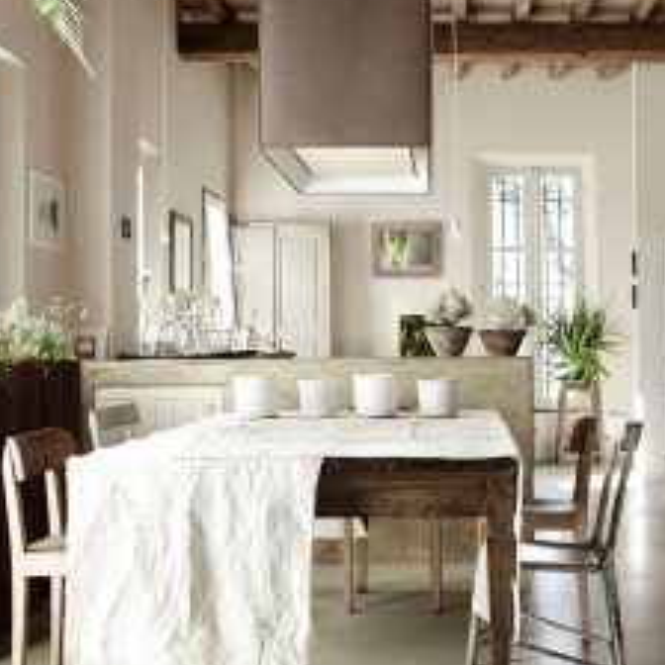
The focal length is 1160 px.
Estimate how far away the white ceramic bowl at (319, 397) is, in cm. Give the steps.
Endpoints: (298, 397), (336, 397)
Physical span ~ 14.8 cm
Apparent span = 336 - 298 = 38 px
Depth = focal length * physical span / apparent span = 1160 * 14.8 / 38 = 451.8 cm
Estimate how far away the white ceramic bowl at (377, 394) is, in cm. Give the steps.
Endpoints: (352, 394), (398, 394)
Physical span ~ 17.5 cm
Apparent span = 398 - 352 = 46 px
Depth = focal length * physical span / apparent span = 1160 * 17.5 / 46 = 441.3 cm
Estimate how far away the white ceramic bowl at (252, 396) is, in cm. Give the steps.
Endpoints: (232, 396), (277, 396)
Physical span ~ 17.0 cm
Apparent span = 277 - 232 = 45 px
Depth = focal length * physical span / apparent span = 1160 * 17.0 / 45 = 438.2 cm
